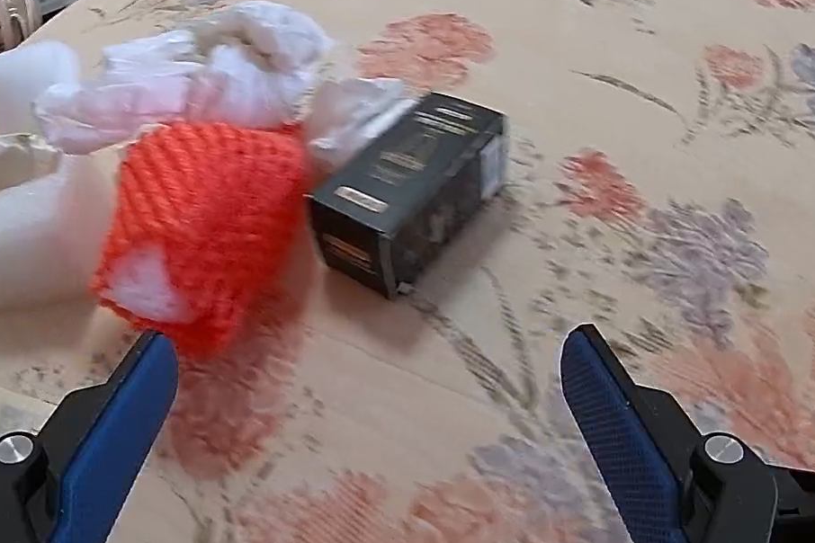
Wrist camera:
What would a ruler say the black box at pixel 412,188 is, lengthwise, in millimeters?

92 millimeters

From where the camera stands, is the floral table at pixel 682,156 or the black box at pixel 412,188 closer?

The black box

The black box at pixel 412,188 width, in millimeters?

52 millimeters

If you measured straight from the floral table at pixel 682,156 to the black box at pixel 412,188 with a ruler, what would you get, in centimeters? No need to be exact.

15 centimeters

